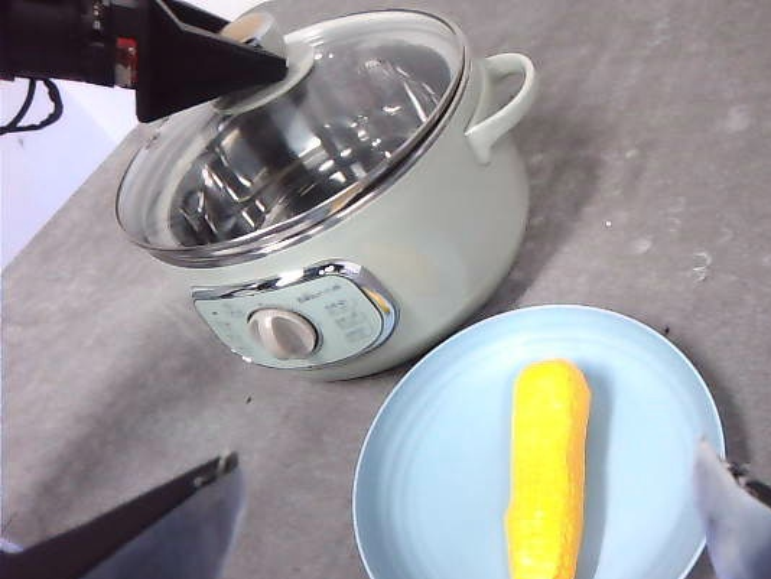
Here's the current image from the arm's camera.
Query: Fingertips: closer than 400 mm to the corn?
Result: Yes.
Query: How far in front of the end effector tip, along its axis, is the steamer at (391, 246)? Answer in a sentence.
Result: Ignoring sideways offset, the steamer is ahead of the fingertips along the tool axis by 235 mm.
Query: Need the left-right offset of the steamer wrt the fingertips. Answer in a sentence.
Result: I need to move sideways to line up with the steamer, and the move is 44 mm left.
